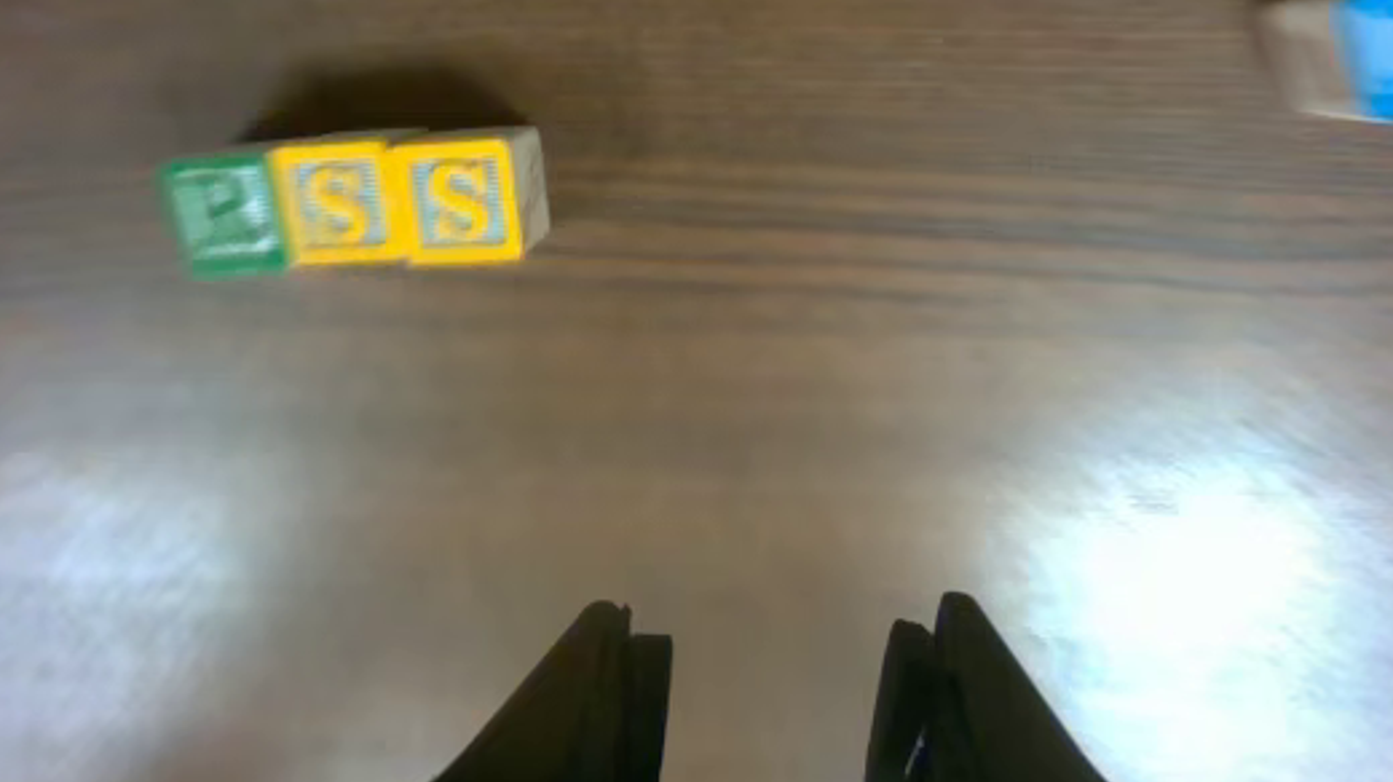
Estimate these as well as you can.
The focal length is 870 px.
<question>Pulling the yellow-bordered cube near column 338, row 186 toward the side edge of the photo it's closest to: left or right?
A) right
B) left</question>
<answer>B</answer>
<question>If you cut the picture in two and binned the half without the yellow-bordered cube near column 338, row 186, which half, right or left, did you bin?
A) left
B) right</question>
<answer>B</answer>
